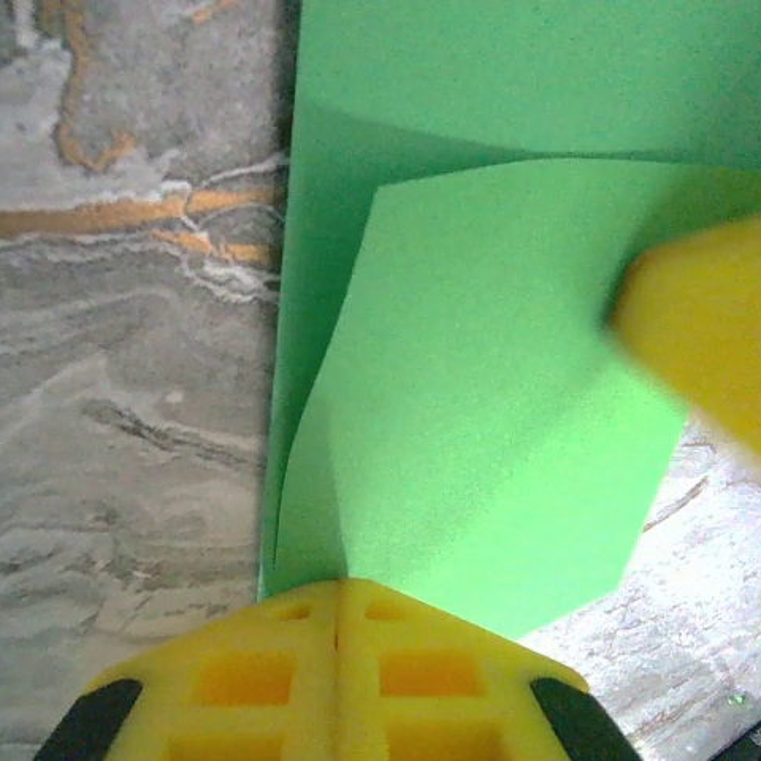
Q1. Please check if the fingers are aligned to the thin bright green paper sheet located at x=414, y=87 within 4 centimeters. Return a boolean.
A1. False

